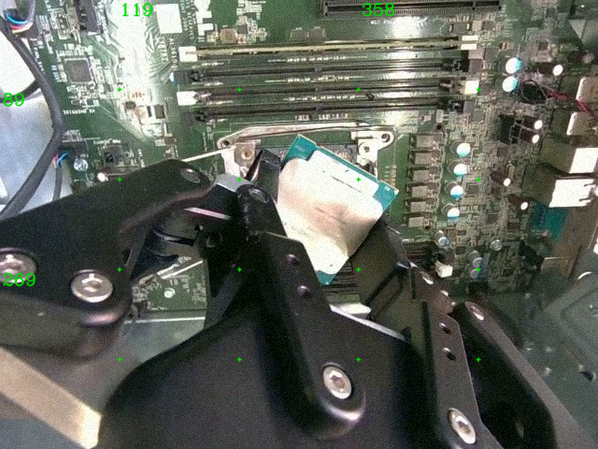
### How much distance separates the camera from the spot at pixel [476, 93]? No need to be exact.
The depth is 21cm.

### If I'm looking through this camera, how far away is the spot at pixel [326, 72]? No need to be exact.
It's roughly 20cm from the lens.

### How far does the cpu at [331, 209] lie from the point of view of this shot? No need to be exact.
The depth is 15cm.

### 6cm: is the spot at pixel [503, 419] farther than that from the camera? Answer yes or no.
Yes.

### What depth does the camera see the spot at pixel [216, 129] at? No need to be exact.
It's 22cm away.

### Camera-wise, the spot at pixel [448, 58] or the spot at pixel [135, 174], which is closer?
The spot at pixel [135, 174], it seems.

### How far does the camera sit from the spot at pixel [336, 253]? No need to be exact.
Around 16cm.

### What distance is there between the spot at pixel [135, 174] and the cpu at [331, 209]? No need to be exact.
Close to 8cm.

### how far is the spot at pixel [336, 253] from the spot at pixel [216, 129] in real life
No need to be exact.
Straight line: 11cm.

